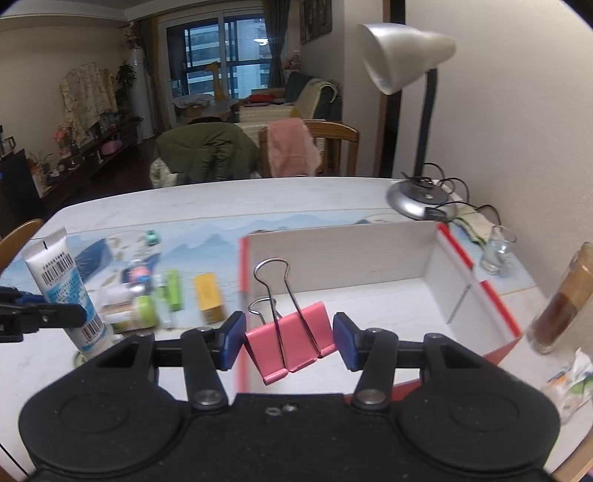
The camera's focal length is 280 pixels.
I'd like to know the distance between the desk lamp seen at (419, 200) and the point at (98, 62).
The real-world distance between the desk lamp seen at (419, 200) and the point at (98, 62) is approximately 457.4 cm.
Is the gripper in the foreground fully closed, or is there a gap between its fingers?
Open, with a gap
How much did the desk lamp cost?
Can't tell from the photo
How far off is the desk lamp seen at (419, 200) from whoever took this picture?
From where the picture was taken, the desk lamp seen at (419, 200) is about 56.7 cm away.
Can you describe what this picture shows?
A black gripper holds a pink binder clip in front of a white box with red edges, on a table with a desk lamp and assorted small items, with a living area behind.
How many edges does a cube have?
A cube has 12 edges.
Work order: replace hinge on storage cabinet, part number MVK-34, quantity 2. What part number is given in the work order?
The part number is MVK-34.
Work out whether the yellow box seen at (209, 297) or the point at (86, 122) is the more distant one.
Checking the yellow box seen at (209, 297) against the point at (86, 122), the farther from the camera turns out to be the point at (86, 122).
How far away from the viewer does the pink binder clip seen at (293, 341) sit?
From where the picture was taken, the pink binder clip seen at (293, 341) is about 13.8 cm away.
